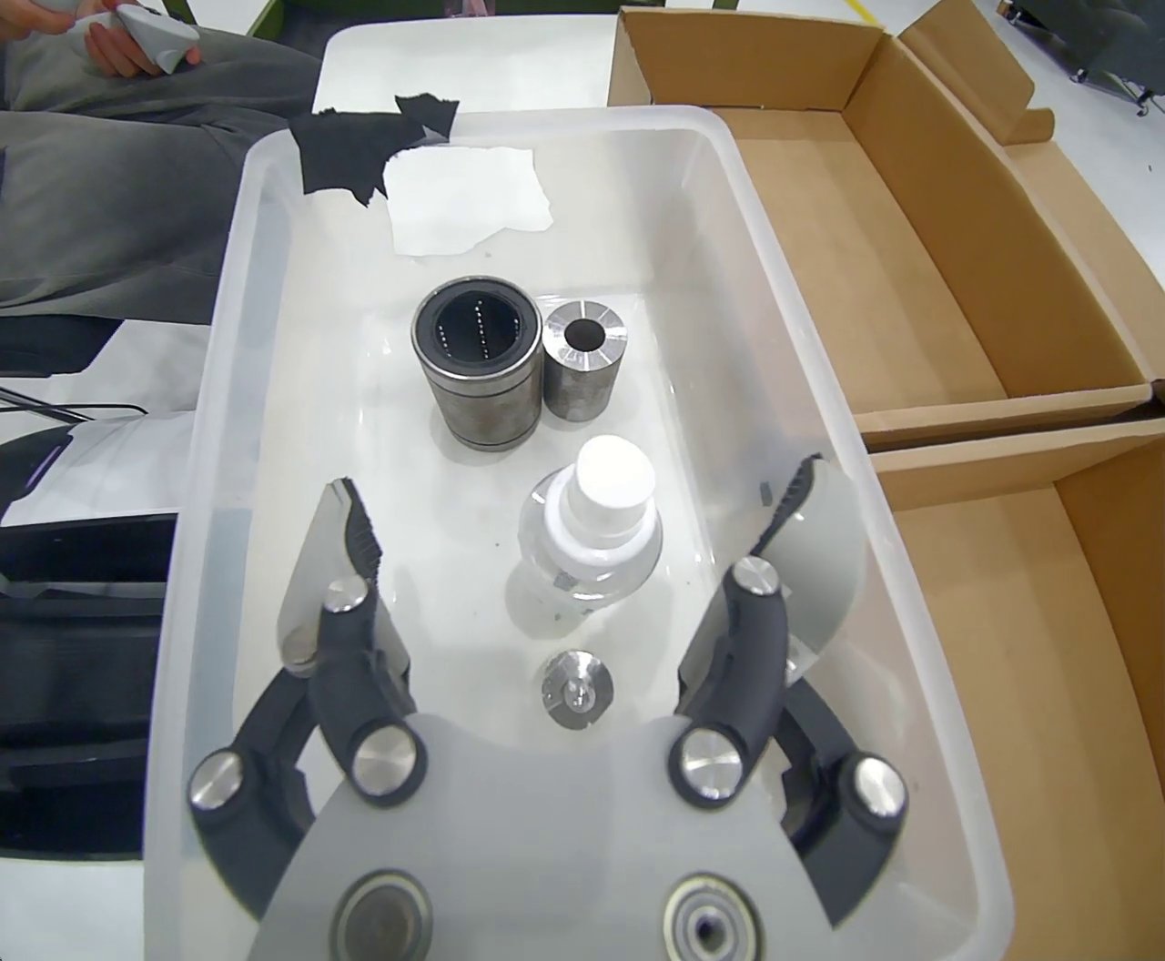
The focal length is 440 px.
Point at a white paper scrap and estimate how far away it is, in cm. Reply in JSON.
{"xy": [469, 195], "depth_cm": 19.8}
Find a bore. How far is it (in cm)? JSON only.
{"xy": [585, 334], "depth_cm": 19.9}
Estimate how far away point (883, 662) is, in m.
0.11
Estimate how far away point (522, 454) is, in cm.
22.7
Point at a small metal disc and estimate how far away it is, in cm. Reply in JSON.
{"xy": [575, 689], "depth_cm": 18.1}
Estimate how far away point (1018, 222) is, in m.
0.23
